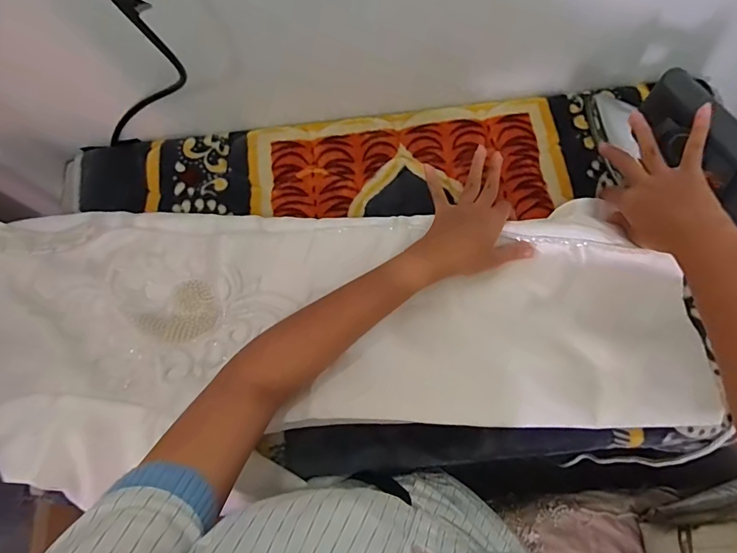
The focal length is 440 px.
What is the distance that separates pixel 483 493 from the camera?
2.668ft

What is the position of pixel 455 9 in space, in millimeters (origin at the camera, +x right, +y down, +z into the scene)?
(88, -267, 448)

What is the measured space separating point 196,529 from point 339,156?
0.405 m

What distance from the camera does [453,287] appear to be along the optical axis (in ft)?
1.402

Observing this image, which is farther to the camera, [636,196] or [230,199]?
[230,199]

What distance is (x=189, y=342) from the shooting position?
44.5 cm

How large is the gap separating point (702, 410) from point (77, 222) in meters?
0.657

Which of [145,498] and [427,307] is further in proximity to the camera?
[427,307]

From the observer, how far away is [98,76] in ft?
1.697

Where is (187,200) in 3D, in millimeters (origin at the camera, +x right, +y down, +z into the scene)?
(-212, -89, 523)

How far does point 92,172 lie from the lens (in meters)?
0.558

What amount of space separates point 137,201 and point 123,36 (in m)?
0.181

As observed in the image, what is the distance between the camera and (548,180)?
1.622 feet

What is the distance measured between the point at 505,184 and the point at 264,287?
29.1 cm

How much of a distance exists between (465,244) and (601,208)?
0.174m

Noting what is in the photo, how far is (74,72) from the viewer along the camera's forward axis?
495 mm

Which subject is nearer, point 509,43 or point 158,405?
point 158,405

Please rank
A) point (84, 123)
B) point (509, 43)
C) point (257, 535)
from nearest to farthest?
point (257, 535) < point (509, 43) < point (84, 123)

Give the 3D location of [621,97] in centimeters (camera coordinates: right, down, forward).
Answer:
(30.9, -21.8, 53.2)

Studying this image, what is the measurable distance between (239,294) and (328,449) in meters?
0.185

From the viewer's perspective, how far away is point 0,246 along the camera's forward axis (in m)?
0.470

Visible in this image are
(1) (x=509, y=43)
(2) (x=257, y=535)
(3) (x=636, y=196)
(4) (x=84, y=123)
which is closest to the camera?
(2) (x=257, y=535)

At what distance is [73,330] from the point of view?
0.430 meters
